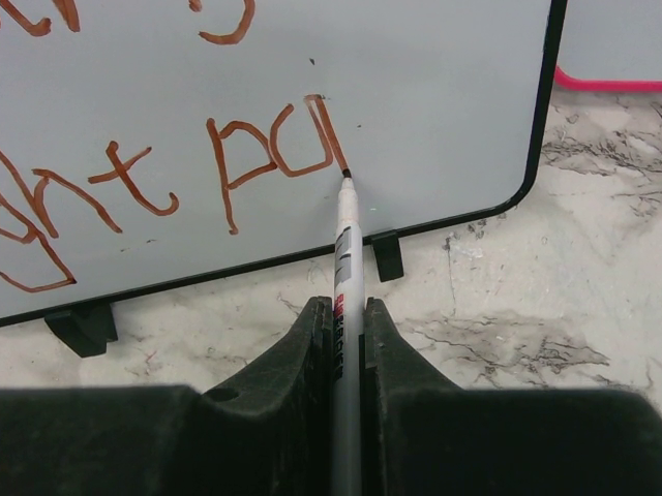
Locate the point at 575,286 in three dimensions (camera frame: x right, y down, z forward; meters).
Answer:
(0.137, 0.022, 0.240)

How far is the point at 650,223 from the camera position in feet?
0.79

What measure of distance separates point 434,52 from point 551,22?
0.04 m

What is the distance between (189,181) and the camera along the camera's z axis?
185 millimetres

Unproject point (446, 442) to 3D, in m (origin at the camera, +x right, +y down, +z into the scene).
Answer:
(0.008, 0.014, 0.032)

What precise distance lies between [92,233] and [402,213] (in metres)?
0.14

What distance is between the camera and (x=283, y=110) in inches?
6.60

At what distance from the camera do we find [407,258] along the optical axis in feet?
0.81

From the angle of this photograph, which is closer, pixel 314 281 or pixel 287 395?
pixel 287 395

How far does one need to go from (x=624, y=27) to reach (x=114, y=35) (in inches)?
9.10

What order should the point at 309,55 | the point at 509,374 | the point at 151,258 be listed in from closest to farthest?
1. the point at 309,55
2. the point at 151,258
3. the point at 509,374

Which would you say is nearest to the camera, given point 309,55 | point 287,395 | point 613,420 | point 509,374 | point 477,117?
point 613,420

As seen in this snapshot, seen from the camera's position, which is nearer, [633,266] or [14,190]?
[14,190]

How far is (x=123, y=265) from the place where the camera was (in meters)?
0.21

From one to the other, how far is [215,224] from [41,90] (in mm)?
78

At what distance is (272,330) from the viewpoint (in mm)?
246

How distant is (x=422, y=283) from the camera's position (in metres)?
0.24

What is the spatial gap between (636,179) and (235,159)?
0.737 ft

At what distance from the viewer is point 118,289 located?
22.4 centimetres

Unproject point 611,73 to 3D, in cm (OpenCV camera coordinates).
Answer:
(15.2, -9.4, 22.9)

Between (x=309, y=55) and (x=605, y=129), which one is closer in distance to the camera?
(x=309, y=55)

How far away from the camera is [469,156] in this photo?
0.634 feet

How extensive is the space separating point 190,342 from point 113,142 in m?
0.12
